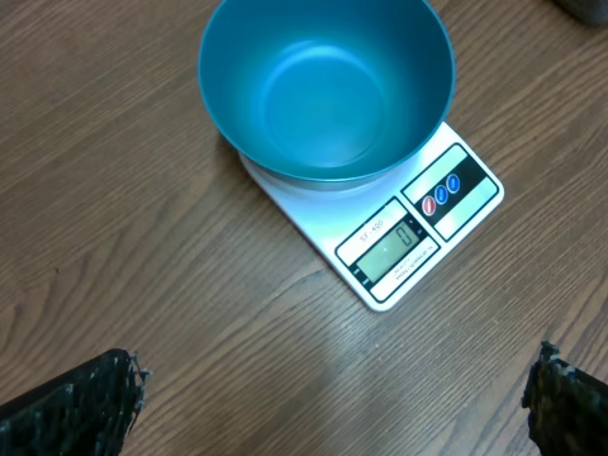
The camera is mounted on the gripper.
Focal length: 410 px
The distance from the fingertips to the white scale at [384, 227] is 23.4 cm.
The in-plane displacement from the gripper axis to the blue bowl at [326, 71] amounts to 0.9 cm left and 4.0 cm up.
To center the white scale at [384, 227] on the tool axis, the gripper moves 3.7 cm right and 6.9 cm down.
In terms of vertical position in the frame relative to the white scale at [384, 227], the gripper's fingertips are further down.
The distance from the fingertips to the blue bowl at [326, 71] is 28.7 cm.
